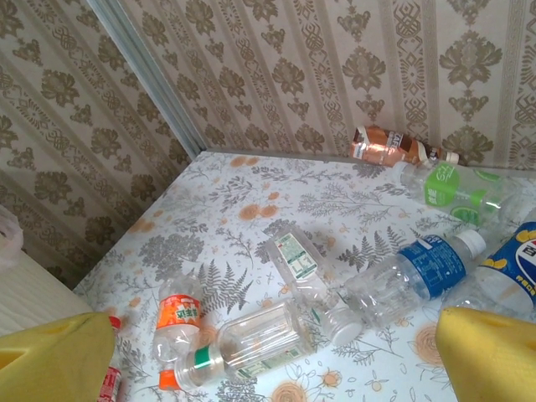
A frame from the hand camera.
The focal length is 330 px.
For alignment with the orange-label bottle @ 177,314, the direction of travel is left.
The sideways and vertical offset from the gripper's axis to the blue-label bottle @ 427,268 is 16.7 cm right and 13.9 cm down.
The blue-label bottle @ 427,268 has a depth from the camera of 34.4 cm.
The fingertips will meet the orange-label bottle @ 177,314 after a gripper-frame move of 12.3 cm left, 25.1 cm down and 26.3 cm forward.
